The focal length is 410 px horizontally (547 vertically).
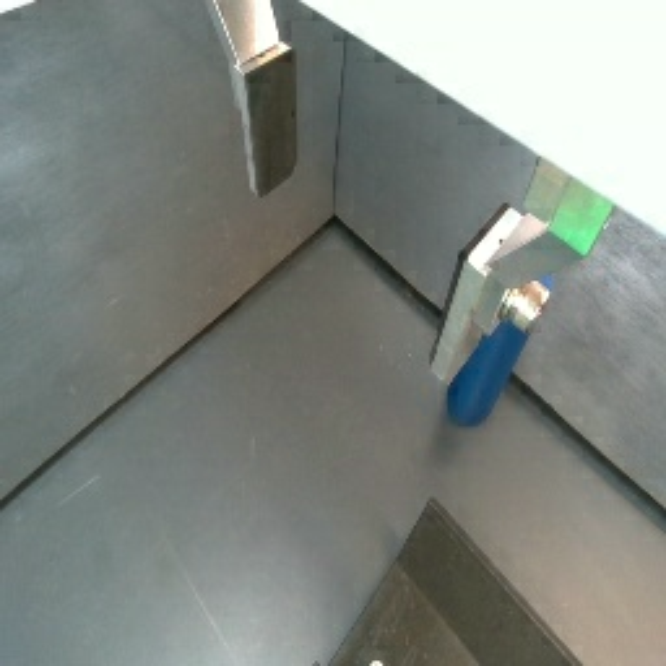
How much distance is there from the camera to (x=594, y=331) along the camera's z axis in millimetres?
296

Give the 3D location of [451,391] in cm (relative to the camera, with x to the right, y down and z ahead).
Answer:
(9.6, 3.2, 31.0)

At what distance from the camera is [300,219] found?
1.288 feet

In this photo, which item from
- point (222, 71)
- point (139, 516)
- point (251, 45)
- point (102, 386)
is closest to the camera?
point (251, 45)

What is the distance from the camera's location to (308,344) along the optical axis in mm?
350

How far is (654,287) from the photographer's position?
280 millimetres

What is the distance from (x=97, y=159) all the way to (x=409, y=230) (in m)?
0.257

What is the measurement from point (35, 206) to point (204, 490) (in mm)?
191

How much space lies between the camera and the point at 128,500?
0.287 meters

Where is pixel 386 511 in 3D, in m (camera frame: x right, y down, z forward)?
(0.043, 0.092, 0.285)

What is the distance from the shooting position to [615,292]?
29.1 cm

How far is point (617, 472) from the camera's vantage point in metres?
0.298

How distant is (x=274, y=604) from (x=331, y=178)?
0.293m

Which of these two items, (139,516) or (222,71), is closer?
(139,516)

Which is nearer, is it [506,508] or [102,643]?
[102,643]

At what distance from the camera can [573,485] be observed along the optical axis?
0.293m

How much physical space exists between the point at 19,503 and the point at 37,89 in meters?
0.218

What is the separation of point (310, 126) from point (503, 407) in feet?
0.851

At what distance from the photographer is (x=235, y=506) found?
0.286m

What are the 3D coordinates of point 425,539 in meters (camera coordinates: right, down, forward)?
(0.062, 0.095, 0.251)

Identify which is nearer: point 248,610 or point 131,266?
point 248,610

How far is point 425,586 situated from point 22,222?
0.325 m

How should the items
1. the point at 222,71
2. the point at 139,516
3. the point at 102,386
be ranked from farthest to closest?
the point at 222,71 → the point at 102,386 → the point at 139,516
